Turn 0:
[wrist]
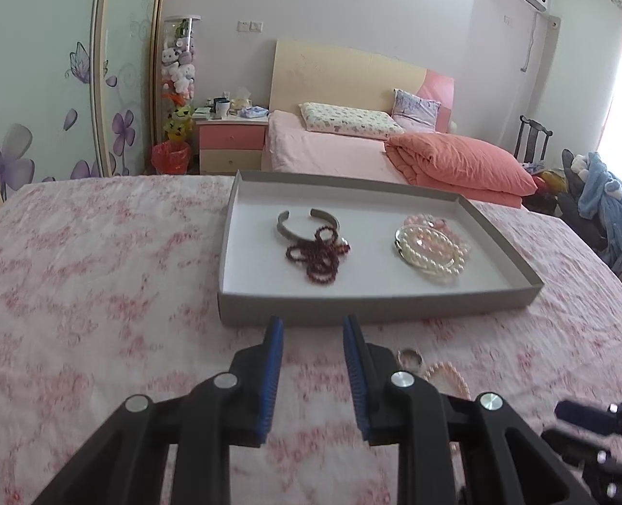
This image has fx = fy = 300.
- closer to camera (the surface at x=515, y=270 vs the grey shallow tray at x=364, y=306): The grey shallow tray at x=364, y=306
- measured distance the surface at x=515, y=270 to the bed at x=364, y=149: 1409 mm
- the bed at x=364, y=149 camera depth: 1572 mm
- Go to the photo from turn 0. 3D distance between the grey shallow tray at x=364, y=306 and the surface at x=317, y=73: 2103 mm
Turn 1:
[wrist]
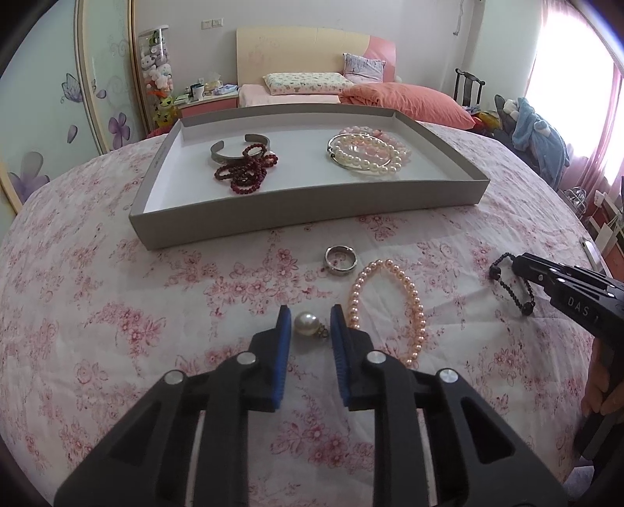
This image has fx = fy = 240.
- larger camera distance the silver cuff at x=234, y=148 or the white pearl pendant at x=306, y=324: The silver cuff
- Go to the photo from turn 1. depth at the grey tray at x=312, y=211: 167 mm
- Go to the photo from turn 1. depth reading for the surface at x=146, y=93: 1263 mm
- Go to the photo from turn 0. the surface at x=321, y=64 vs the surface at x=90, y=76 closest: The surface at x=90, y=76
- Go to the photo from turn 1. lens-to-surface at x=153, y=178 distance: 167 mm
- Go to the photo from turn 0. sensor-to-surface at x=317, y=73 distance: 1844 mm
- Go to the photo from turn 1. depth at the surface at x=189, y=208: 133 mm
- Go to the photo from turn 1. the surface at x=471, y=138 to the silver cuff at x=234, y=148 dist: 501 mm
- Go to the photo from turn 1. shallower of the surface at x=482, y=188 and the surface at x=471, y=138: The surface at x=482, y=188
